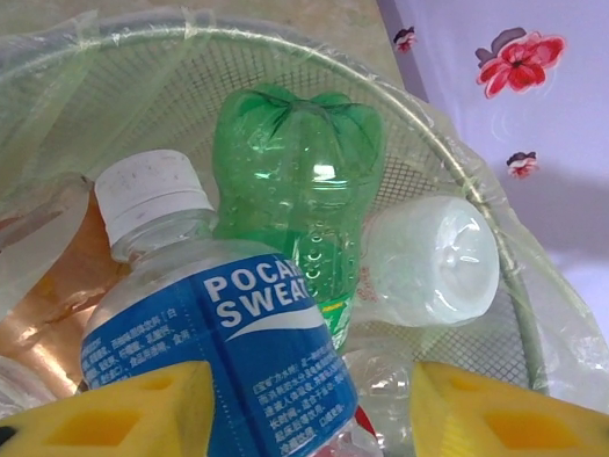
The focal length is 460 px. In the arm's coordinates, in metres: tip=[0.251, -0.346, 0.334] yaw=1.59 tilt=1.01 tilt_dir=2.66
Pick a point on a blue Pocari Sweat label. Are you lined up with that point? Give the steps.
Blue Pocari Sweat label: at (244, 317)
Where the gripper would land if lowered vertically: (270, 356)
Gap right in the image ≈ -0.006 m
Gap up in the image ≈ 0.009 m
Image right, in the arm's axes = (cos(yaw), sin(yaw)) = (cos(1.59), sin(1.59)) = (-0.019, 1.000)
Image up, in the arm's axes = (-sin(yaw), cos(yaw)) = (-1.000, -0.019)
Move = gap right * image right + gap up * image up = -0.006 * (-0.019, 1.000) + 0.009 * (-1.000, -0.019) = (-0.009, -0.006) m
Target = tip + move = (0.251, -0.346) + (-0.009, -0.006) = (0.242, -0.352) m
Distance to move = sqrt((-0.009)^2 + (-0.006)^2) = 0.011 m
Lined up (within 0.02 m)? 0.011 < 0.02, so yes
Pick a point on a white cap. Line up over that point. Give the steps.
White cap: at (151, 185)
Where the gripper would land if lowered vertically: (270, 356)
Gap right in the image ≈ -0.025 m
Gap up in the image ≈ 0.045 m
Image right, in the arm's axes = (cos(yaw), sin(yaw)) = (cos(1.59), sin(1.59)) = (-0.019, 1.000)
Image up, in the arm's axes = (-sin(yaw), cos(yaw)) = (-1.000, -0.019)
Move = gap right * image right + gap up * image up = -0.025 * (-0.019, 1.000) + 0.045 * (-1.000, -0.019) = (-0.045, -0.026) m
Target = tip + move = (0.251, -0.346) + (-0.045, -0.026) = (0.206, -0.372) m
Distance to move = sqrt((-0.045)^2 + (-0.026)^2) = 0.052 m
Lined up already (within 0.02 m)? 0.052 >= 0.02, so no
